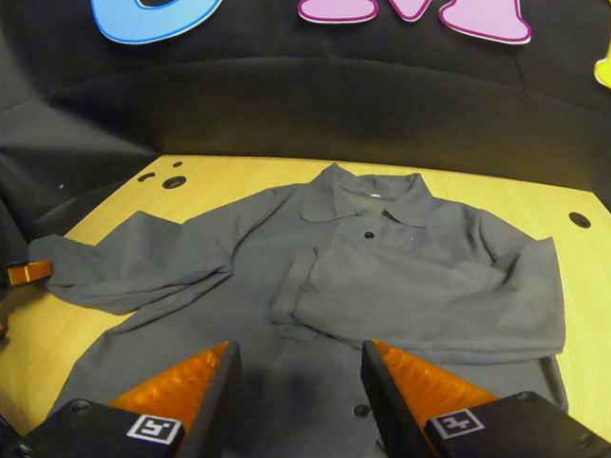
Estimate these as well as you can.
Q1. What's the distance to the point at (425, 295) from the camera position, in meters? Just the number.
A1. 0.328

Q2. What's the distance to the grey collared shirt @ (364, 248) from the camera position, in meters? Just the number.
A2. 0.396

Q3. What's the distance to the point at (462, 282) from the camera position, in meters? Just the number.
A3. 0.334

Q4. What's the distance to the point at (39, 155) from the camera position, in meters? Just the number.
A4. 0.452

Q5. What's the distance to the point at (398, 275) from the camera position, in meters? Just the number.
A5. 0.354

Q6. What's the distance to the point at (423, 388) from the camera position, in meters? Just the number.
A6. 0.097

